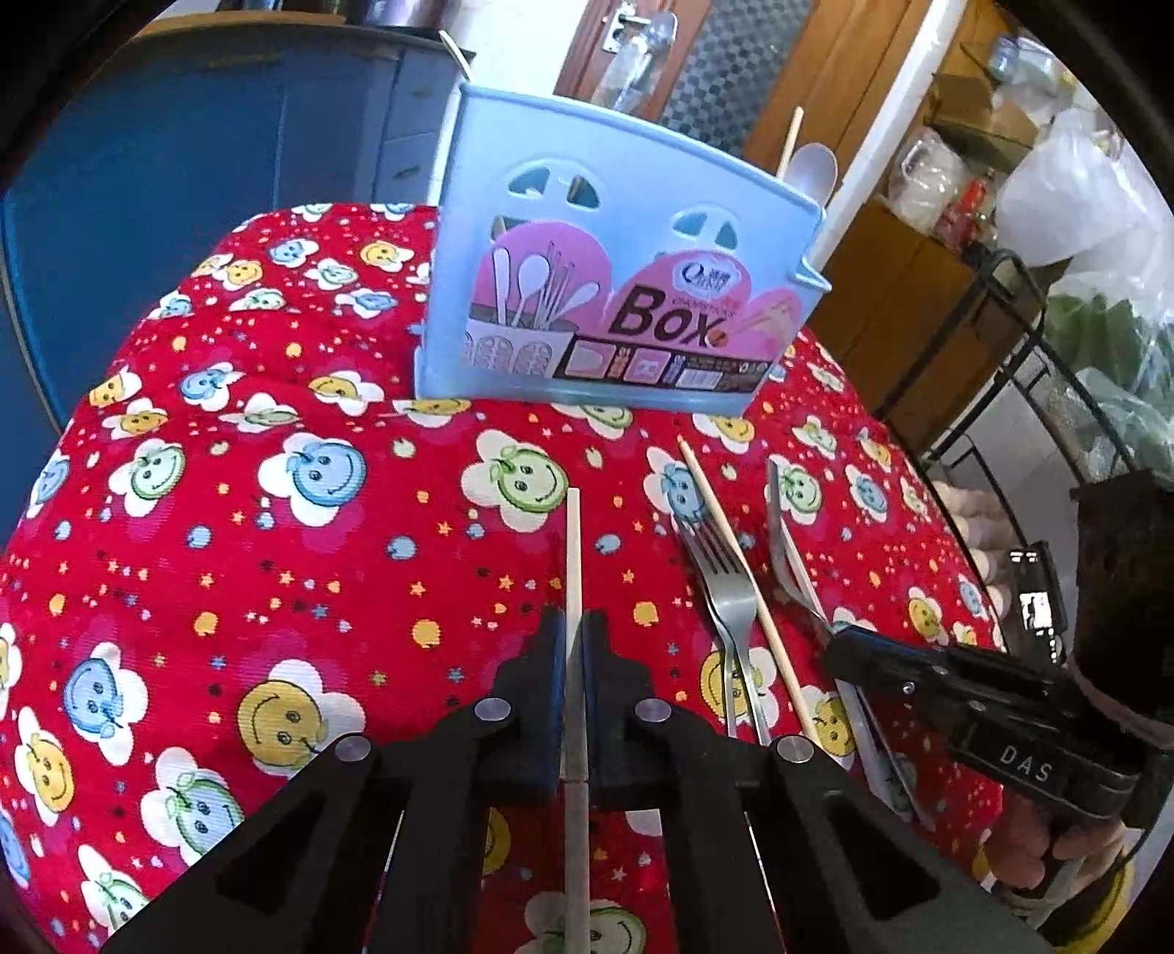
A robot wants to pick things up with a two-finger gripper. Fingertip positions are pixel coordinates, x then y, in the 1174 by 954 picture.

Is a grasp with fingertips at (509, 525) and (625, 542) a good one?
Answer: Yes

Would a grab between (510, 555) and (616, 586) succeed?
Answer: Yes

